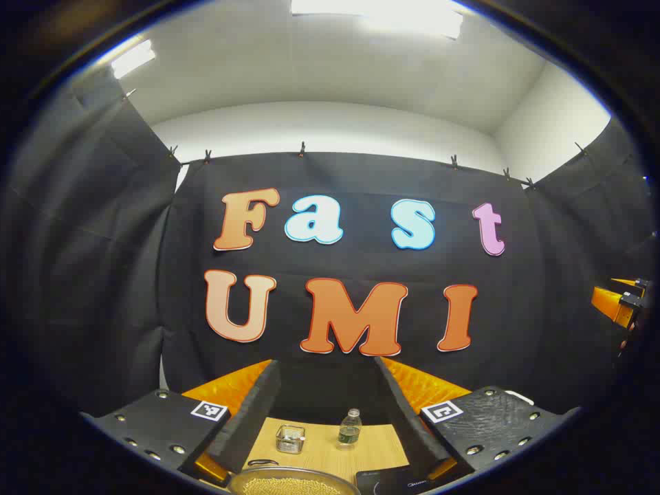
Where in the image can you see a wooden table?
(377,447)

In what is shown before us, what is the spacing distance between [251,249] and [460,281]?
0.685 meters

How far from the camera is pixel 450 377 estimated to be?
19.08 inches

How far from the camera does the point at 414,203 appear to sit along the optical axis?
0.717 m

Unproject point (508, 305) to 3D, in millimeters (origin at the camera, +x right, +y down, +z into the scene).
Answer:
(584, 210, 516)

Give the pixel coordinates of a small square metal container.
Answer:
(290,438)

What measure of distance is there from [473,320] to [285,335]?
58.0 cm

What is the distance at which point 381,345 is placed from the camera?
0.571 metres

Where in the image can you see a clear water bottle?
(350, 427)

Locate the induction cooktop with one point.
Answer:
(390, 480)

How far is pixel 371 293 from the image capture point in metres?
0.624

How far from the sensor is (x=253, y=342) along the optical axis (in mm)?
605

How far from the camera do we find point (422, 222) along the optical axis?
2.245ft

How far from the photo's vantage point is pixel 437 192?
0.726 metres

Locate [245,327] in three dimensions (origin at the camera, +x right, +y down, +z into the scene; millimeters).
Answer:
(-266, 286, 612)

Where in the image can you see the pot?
(284,482)

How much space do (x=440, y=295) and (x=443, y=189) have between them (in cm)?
44.3

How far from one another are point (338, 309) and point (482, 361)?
518 millimetres

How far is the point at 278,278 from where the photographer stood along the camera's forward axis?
66.1 cm
